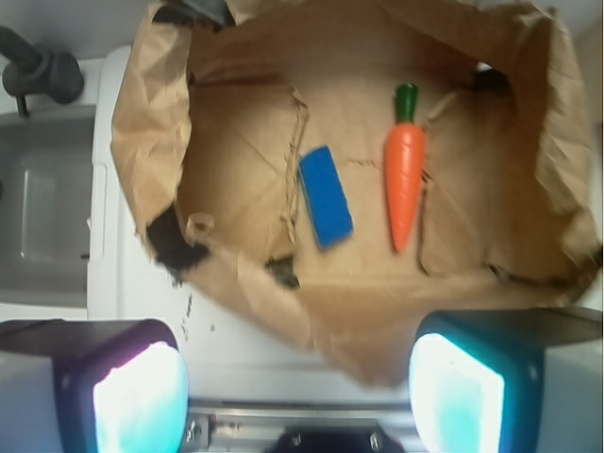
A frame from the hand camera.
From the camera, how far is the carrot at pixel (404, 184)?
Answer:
9.2 in.
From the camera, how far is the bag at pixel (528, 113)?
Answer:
7.4 in.
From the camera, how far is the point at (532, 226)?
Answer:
7.6 in.
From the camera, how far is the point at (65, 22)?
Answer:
9.2 in.
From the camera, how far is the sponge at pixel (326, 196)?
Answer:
9.0 in.
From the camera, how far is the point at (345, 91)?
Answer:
10.0 in.
